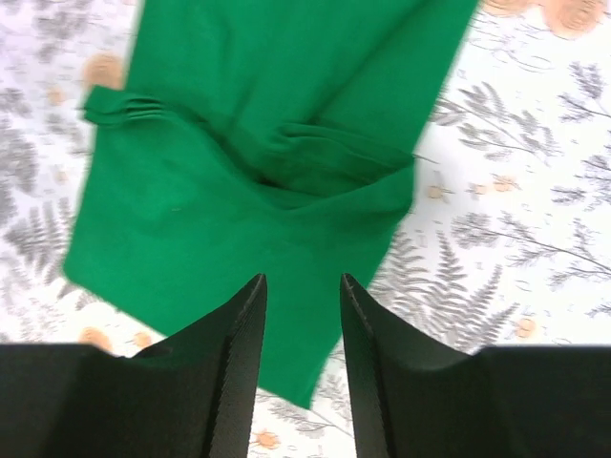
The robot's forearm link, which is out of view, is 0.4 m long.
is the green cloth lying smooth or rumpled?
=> rumpled, with raised folds
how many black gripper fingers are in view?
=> two
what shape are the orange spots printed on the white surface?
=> roughly round
How far is the green fabric @ (240, 144) from my fingertips? [centimeters] Answer in JSON.
=> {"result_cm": 14.3}
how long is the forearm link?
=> The forearm link is 0.4 m long.
